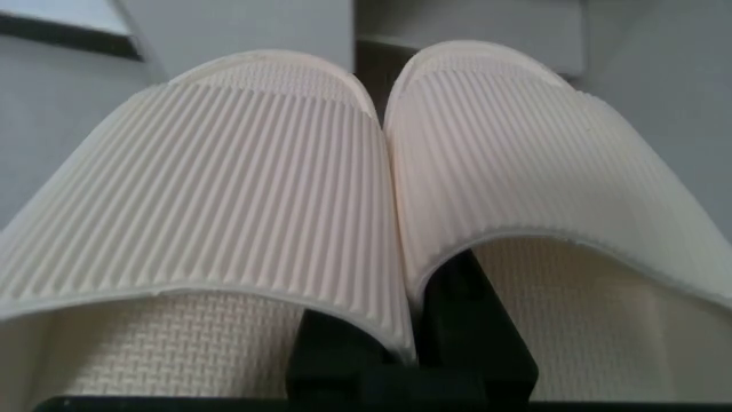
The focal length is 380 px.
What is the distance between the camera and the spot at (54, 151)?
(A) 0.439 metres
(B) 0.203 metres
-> (A) 0.439 metres
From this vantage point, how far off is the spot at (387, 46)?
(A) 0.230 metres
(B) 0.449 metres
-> (B) 0.449 metres
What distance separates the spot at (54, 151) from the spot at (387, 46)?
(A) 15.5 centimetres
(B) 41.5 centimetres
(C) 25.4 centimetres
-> (B) 41.5 centimetres
